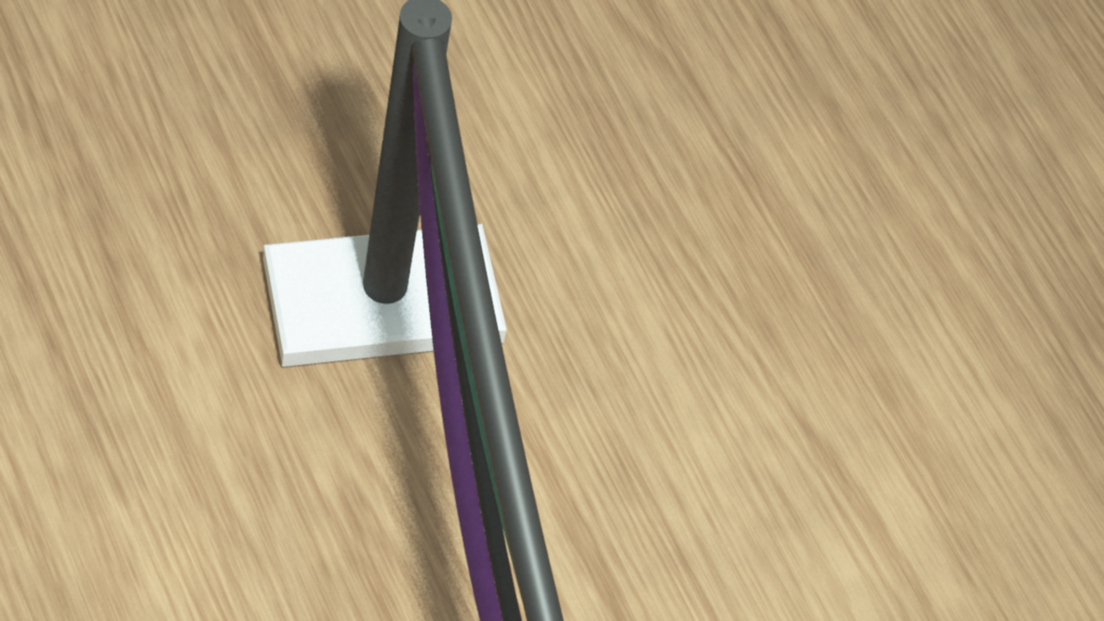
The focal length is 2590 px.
range to pixel (409, 400) = 113 centimeters
range to pixel (470, 250) = 95 centimeters
range to pixel (552, 90) = 124 centimeters
range to pixel (527, 492) = 91 centimeters
range to pixel (548, 512) = 111 centimeters
range to pixel (14, 420) = 110 centimeters
pixel (254, 502) z distance from camera = 110 centimeters
